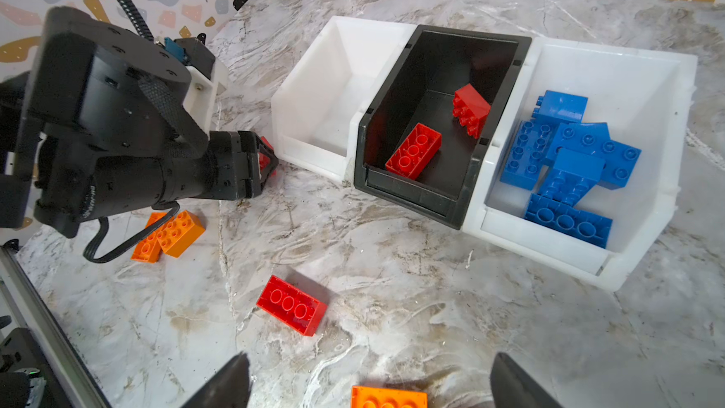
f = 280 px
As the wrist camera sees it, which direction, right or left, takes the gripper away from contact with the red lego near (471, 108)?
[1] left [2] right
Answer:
[1]
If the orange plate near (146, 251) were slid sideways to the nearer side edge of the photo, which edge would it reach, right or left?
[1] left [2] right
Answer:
[1]
